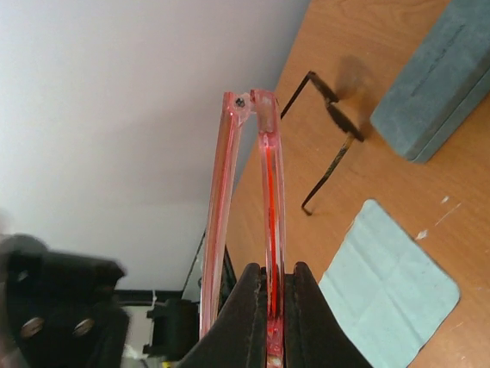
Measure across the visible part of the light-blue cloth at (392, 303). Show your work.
Physical span ≈ 13.2 cm
Edge pixels: (339, 248), (428, 339)
Apparent span = √((428 − 339)² + (339 − 248)²) = 127 px
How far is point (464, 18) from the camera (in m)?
0.264
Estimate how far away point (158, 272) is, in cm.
87.1
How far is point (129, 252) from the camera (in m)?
0.815
